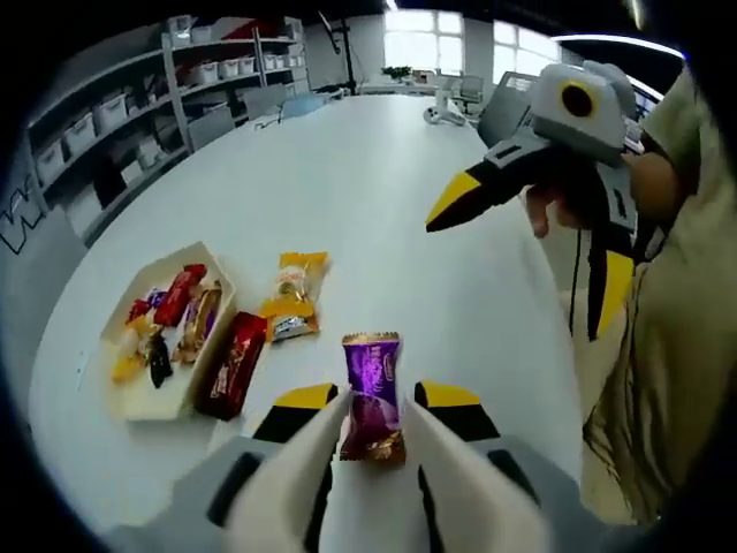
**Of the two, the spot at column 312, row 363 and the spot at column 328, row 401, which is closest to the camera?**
the spot at column 328, row 401

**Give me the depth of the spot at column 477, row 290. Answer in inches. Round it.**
8 inches

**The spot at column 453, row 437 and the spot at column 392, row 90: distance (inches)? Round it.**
127 inches

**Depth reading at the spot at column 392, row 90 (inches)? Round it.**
90 inches

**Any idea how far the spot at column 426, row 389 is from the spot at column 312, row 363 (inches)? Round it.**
4 inches

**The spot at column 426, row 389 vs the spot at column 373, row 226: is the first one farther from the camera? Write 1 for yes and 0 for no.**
0

